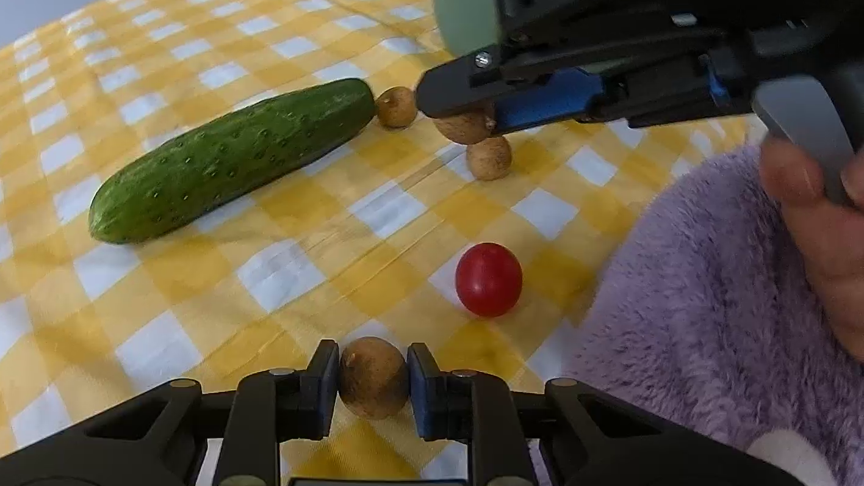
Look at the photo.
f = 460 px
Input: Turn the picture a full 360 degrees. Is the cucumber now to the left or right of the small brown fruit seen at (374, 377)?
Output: left
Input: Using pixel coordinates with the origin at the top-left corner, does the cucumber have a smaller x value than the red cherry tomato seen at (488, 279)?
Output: yes
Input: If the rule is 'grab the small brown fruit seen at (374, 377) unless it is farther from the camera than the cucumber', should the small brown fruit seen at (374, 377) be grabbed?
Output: yes
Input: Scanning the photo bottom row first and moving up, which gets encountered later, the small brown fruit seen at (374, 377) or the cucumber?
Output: the cucumber
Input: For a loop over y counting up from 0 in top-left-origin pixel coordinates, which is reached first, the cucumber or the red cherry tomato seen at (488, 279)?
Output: the cucumber
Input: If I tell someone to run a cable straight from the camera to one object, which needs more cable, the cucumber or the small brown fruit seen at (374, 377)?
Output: the cucumber
